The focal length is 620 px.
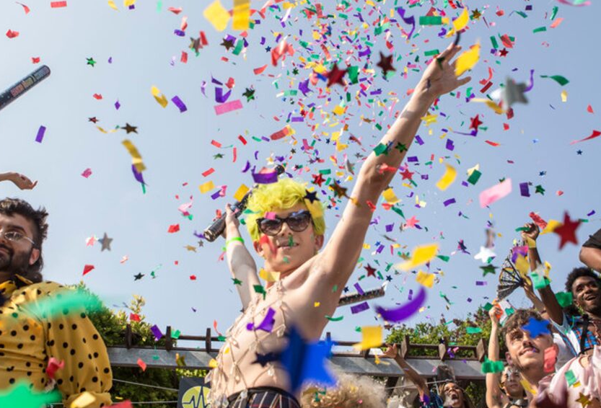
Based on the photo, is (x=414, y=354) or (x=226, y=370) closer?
(x=226, y=370)

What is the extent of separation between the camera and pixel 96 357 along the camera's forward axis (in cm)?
224

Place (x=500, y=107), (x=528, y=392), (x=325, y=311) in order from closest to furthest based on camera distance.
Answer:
(x=325, y=311), (x=500, y=107), (x=528, y=392)

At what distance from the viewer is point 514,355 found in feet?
12.2

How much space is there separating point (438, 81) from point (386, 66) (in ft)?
4.43

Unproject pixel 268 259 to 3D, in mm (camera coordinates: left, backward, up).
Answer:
(135, -2608, -229)

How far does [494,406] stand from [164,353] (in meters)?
8.98

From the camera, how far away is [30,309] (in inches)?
86.0

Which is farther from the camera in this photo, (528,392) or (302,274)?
(528,392)

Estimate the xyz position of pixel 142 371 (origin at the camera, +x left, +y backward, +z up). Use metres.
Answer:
(3.58, -14.06, -3.79)

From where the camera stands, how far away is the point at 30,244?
2.57 m

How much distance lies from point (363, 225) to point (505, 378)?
3.38m

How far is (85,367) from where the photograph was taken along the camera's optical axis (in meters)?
2.18

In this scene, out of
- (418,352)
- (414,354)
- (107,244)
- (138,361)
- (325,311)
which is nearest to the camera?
(325,311)

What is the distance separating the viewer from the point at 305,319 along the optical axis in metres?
2.07

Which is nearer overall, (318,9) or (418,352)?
(318,9)

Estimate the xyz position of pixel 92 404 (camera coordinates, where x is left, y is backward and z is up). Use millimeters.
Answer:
(711, -2118, -685)

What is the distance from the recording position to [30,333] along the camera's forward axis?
6.99ft

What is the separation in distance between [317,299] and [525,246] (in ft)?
9.31

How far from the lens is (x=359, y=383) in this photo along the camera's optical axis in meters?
3.81

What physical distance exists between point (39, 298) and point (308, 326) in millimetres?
995

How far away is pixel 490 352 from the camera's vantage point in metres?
4.65

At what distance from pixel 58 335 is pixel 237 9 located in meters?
1.44
